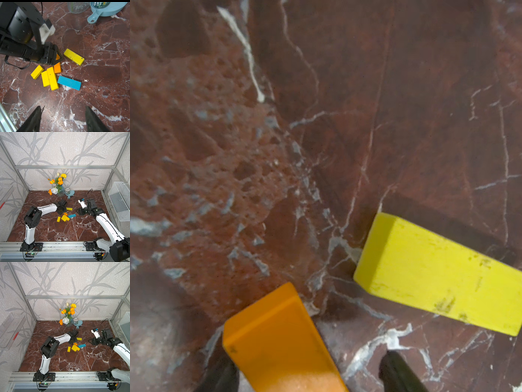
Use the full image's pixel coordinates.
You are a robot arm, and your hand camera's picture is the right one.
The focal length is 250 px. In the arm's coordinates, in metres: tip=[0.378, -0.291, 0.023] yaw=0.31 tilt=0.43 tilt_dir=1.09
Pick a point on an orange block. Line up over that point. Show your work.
Orange block: pixel (295, 372)
Where the gripper would land: (310, 365)
Offset right in the image ≈ -0.007 m
Offset up in the image ≈ 0.004 m
Image right, in the arm's axes = (cos(yaw), sin(yaw)) = (cos(0.31), sin(0.31)) = (0.952, 0.305)
Image up, in the arm's axes = (-sin(yaw), cos(yaw)) = (-0.305, 0.952)
Move = offset right × image right + offset up × image up = -0.007 × (0.952, 0.305) + 0.004 × (-0.305, 0.952) = (-0.008, 0.002) m
New position = tip + move = (0.378, -0.291) + (-0.008, 0.002) = (0.370, -0.289) m
Distance to move = √((-0.008)² + 0.002²) = 0.008 m
Lined up before moving (within 0.02 m)? 0.008 < 0.02, so yes
